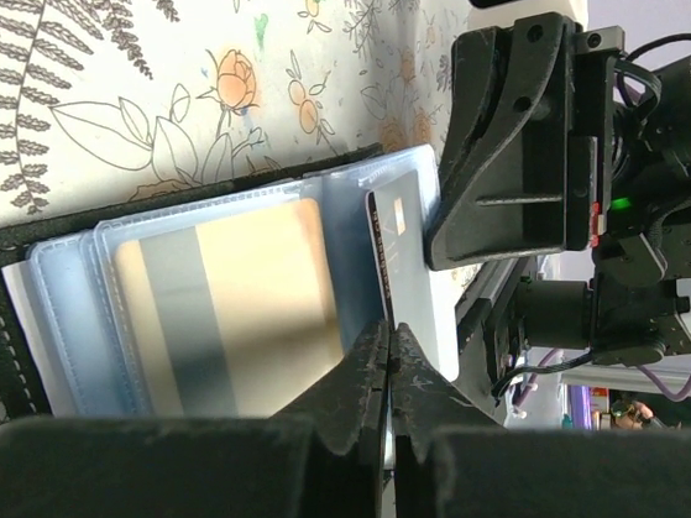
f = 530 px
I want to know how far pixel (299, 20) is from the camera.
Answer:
about 192 mm
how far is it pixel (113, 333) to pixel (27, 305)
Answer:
about 15 mm
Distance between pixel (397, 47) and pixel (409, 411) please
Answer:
about 227 mm
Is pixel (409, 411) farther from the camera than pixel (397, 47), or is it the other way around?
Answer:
pixel (397, 47)
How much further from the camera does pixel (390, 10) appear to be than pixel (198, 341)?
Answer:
about 140 mm
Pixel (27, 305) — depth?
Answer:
about 101 mm
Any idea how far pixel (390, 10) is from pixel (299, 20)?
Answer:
about 85 mm
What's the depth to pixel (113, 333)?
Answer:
about 109 mm
